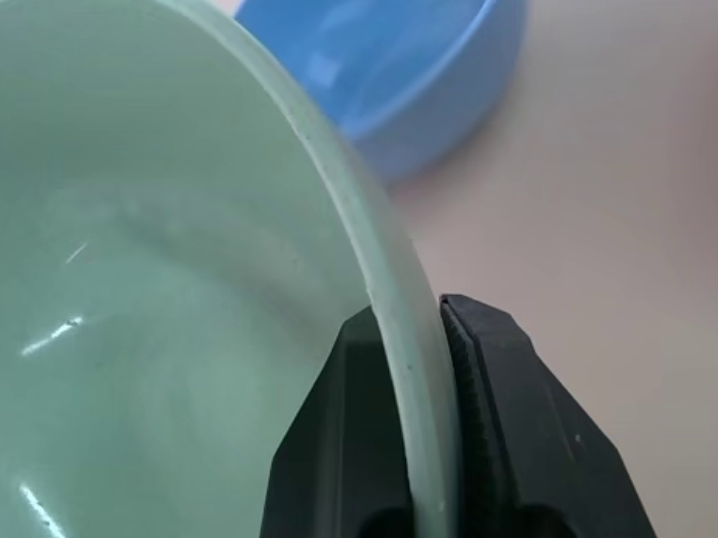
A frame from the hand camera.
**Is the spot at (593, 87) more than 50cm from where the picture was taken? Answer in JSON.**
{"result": false}

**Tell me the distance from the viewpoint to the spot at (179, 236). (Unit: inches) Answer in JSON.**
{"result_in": 5.0}

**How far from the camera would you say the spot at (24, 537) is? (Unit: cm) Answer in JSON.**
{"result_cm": 14.0}

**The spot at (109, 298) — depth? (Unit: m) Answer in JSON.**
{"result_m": 0.138}

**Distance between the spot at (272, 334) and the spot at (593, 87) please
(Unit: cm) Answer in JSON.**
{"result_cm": 15.2}

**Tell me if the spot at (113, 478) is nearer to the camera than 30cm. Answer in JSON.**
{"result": true}

